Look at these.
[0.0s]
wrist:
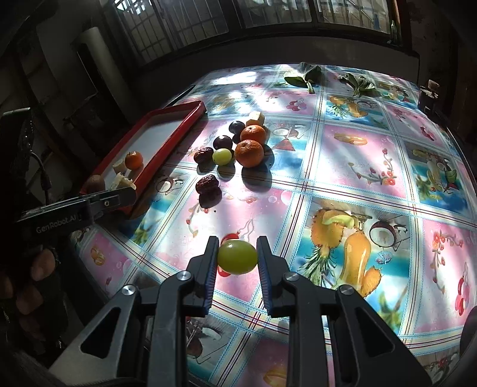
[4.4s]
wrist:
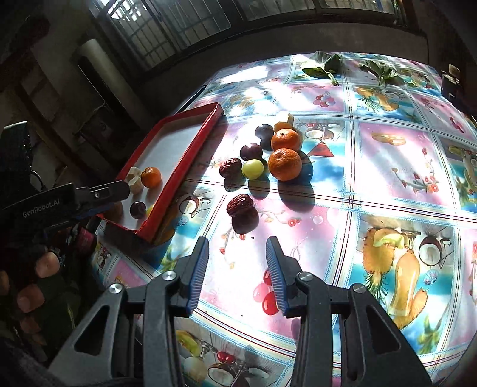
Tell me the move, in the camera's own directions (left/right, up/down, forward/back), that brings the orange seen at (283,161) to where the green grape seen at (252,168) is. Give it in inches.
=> 1.2 inches to the left, 0.1 inches down, 1.2 inches forward
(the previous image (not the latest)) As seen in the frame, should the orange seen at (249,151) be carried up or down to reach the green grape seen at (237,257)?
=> Down
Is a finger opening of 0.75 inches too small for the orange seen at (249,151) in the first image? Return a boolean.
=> True
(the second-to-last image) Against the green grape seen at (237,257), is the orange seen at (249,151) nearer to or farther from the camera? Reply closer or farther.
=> Farther
